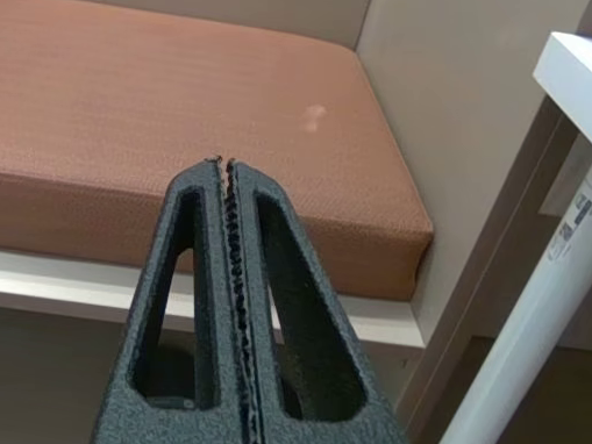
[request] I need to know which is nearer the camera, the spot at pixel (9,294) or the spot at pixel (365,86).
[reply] That would be the spot at pixel (9,294).
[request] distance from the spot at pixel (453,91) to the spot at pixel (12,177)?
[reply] About 41.1 centimetres.
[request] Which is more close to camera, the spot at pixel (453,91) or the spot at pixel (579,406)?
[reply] The spot at pixel (453,91) is in front.
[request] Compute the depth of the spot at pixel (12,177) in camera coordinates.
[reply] The spot at pixel (12,177) sits about 62.3 centimetres away.
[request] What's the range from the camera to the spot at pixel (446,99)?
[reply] 74.6 centimetres or so.
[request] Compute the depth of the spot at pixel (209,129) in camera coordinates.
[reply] Estimated at 75.8 centimetres.
